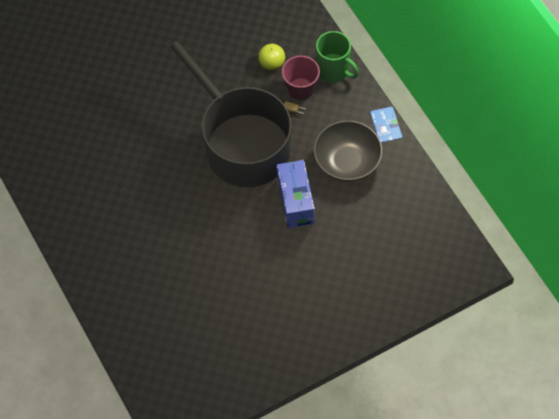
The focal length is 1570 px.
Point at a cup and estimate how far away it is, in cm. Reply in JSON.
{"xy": [300, 76], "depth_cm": 371.8}
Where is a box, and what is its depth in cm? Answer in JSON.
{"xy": [295, 194], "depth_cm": 350.1}
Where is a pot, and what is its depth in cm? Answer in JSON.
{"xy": [242, 131], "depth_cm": 365.9}
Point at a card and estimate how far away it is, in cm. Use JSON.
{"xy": [386, 124], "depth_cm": 366.6}
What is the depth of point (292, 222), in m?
3.52
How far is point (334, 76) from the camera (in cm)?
369.9
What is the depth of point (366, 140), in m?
3.63
